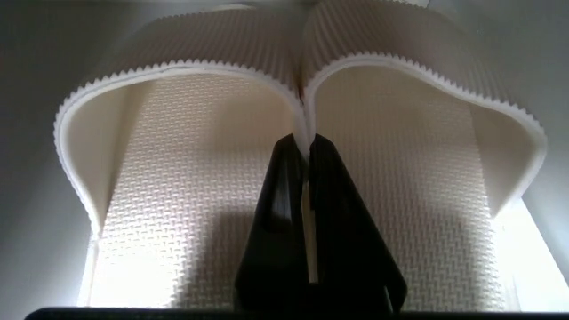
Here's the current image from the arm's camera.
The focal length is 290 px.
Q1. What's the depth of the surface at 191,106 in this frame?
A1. 20.3 cm

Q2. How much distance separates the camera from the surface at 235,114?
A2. 20.4 cm

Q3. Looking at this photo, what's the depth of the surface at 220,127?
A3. 20.4 cm

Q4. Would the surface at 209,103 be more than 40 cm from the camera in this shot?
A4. nope

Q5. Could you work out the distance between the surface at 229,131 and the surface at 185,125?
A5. 3.1 cm

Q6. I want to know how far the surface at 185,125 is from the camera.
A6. 20.3 cm

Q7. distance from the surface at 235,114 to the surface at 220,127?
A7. 1.4 cm

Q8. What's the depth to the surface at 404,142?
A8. 18.8 cm

